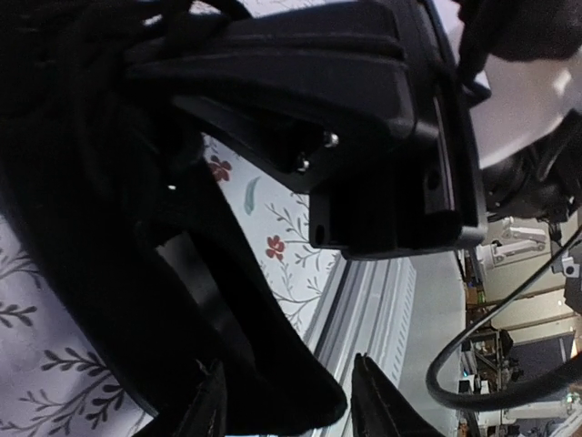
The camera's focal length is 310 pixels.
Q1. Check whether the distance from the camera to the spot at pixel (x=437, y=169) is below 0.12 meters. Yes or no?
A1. yes

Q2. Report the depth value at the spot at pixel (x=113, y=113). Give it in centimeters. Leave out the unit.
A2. 8.5

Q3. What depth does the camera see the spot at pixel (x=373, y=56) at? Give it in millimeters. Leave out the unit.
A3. 73

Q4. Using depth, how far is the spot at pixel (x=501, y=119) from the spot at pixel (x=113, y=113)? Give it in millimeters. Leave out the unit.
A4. 118

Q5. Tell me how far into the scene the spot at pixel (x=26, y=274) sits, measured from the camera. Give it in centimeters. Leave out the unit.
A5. 8.7

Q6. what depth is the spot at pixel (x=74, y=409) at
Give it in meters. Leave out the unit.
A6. 0.084

